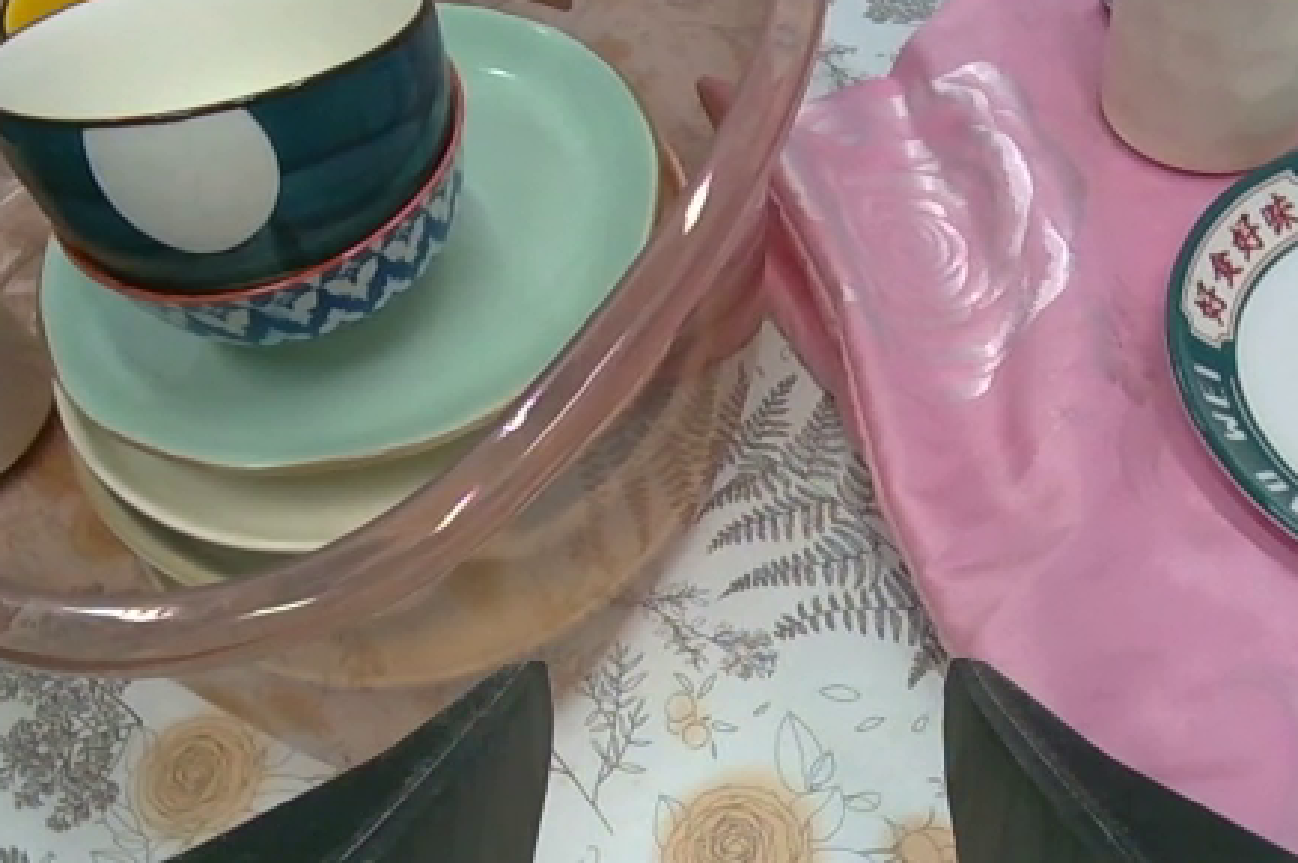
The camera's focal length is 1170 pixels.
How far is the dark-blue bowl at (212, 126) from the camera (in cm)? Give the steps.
Physical size ≈ 10.5 cm
Edges: (21, 178), (448, 71)
Size in the image = √((448 − 21)² + (178 − 71)²) = 440 px
Depth = focal length × physical size / size in the image = 1170 × 10.5 / 440 = 27.9 cm
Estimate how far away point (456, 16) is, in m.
0.408
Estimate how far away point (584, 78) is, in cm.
38.9
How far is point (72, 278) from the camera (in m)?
0.358
